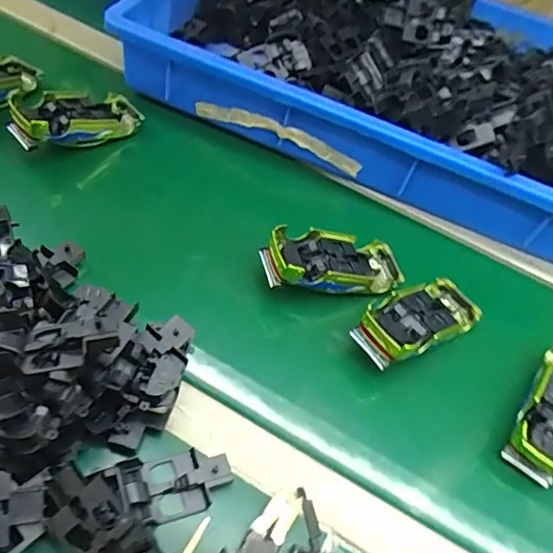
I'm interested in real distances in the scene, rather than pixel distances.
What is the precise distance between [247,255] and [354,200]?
0.168 m

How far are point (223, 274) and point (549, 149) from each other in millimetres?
315

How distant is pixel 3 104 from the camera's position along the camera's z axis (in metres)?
0.542

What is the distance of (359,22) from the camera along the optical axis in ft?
2.227

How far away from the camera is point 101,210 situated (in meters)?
0.582

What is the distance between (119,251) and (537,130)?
1.428ft

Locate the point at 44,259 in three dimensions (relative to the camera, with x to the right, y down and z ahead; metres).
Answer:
(-0.199, -0.012, 0.432)

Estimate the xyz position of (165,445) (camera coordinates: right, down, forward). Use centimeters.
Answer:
(-8.1, 12.3, 35.3)

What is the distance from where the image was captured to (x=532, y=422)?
416 mm

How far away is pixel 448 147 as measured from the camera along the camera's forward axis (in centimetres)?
52.7

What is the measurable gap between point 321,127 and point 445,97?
0.395 ft

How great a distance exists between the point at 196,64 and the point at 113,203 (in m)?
0.167

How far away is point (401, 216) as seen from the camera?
587mm

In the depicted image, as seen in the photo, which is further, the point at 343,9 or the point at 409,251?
the point at 343,9

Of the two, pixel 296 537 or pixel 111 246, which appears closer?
pixel 296 537

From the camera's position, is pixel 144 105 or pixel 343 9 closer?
pixel 144 105

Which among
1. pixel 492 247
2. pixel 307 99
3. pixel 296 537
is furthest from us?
pixel 492 247

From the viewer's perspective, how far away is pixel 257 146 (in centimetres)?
58.4

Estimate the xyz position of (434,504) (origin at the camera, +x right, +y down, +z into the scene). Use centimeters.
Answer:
(12.6, 18.6, 40.8)

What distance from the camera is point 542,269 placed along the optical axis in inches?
22.38

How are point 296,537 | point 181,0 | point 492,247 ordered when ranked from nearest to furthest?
point 296,537 → point 492,247 → point 181,0

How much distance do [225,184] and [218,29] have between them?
205 millimetres

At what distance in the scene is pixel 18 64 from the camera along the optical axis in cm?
58.1
